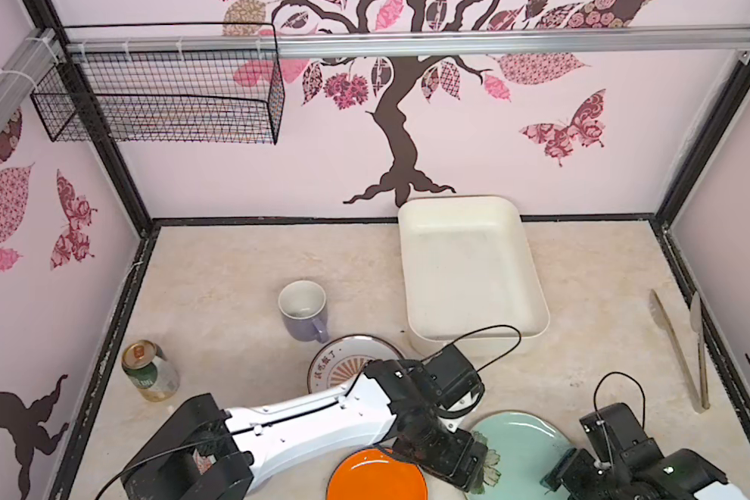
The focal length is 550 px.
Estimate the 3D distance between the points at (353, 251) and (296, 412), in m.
0.702
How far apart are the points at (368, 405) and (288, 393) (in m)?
0.440
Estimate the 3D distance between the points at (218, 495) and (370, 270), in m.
0.739
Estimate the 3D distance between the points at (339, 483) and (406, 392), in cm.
33.0
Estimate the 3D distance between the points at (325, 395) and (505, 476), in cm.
45.5
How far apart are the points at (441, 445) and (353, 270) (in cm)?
50.5
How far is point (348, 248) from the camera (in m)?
1.204
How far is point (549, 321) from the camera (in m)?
0.971
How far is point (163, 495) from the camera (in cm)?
46.4
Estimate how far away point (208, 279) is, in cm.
114.3
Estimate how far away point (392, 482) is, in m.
0.854
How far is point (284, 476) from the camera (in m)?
0.884
